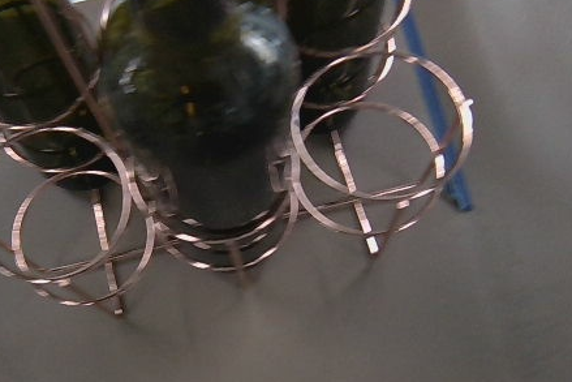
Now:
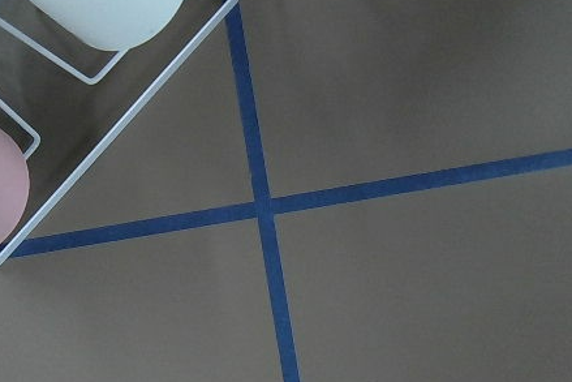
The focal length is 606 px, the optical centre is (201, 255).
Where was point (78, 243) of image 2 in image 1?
out of view
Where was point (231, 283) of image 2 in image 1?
out of view
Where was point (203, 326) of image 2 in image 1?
out of view
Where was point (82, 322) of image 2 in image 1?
out of view
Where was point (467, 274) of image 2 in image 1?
out of view
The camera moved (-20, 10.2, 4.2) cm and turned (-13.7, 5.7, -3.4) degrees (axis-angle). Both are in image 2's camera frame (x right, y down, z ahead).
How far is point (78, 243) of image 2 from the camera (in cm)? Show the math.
Match in image 1: out of view, so can't triangulate
Estimated depth: about 37.1 cm
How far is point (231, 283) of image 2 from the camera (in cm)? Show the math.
Match in image 1: out of view, so can't triangulate
Estimated depth: about 36.5 cm
